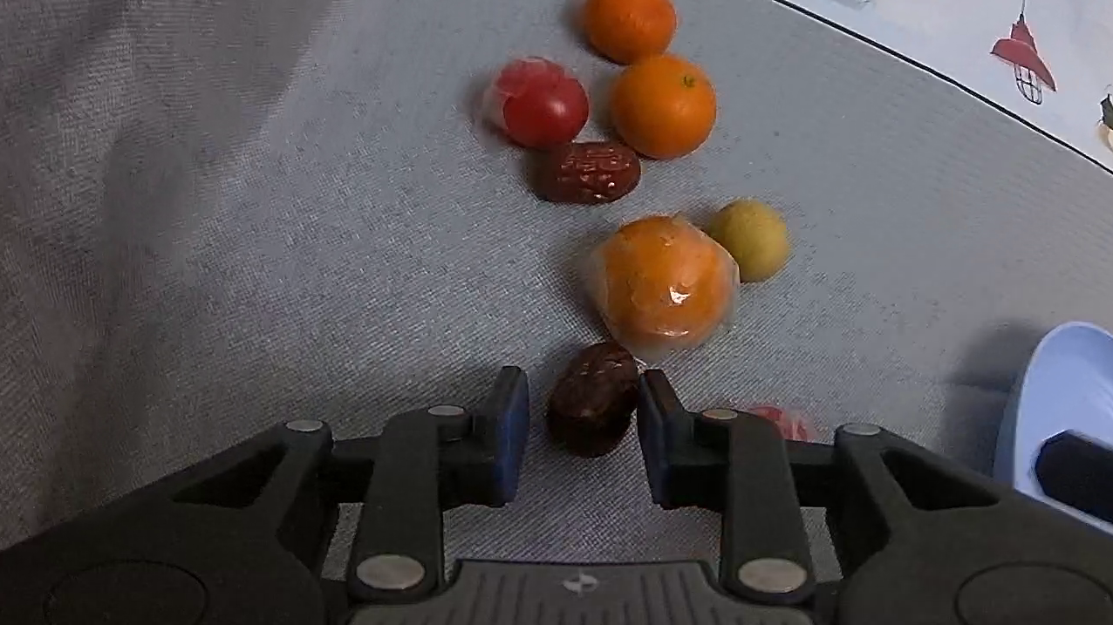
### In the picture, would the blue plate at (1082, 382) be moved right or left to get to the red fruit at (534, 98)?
left

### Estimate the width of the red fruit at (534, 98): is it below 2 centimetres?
No

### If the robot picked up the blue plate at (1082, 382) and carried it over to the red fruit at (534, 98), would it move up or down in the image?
up

